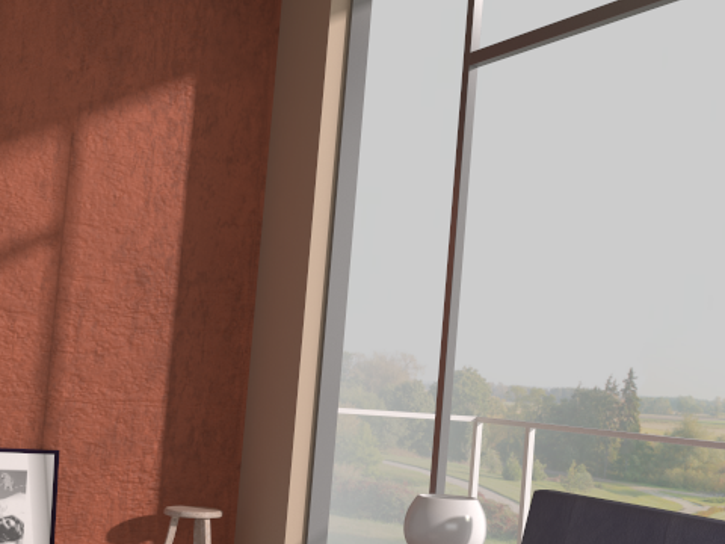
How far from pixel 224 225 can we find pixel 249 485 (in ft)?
3.82

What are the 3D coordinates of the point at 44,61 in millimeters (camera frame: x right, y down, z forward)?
(-1316, -879, 5832)

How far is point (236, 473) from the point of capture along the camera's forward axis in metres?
6.11

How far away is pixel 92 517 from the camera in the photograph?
5835 millimetres

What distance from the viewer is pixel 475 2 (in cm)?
491

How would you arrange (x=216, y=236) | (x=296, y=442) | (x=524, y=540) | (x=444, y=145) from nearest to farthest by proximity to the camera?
(x=524, y=540) < (x=296, y=442) < (x=216, y=236) < (x=444, y=145)

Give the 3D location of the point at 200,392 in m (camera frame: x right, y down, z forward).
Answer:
(-0.71, 0.53, 6.06)

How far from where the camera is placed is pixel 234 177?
6.17 metres

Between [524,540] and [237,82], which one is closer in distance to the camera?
[524,540]

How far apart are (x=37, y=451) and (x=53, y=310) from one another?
587mm

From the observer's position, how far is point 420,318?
22.8 metres

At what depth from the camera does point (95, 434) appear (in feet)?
19.2

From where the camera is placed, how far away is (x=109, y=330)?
590cm

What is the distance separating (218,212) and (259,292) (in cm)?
40

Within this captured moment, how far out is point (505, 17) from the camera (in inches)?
906

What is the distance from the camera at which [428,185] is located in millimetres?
23049

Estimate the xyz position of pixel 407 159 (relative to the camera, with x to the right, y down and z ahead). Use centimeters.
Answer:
(77, -193, 2317)

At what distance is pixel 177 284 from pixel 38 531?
3.90 feet

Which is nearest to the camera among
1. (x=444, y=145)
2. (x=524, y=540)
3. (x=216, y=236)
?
(x=524, y=540)

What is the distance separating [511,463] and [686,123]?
21.0ft

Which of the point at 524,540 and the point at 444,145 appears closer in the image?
the point at 524,540

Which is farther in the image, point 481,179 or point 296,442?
point 481,179

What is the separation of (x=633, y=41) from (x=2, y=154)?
18070 millimetres
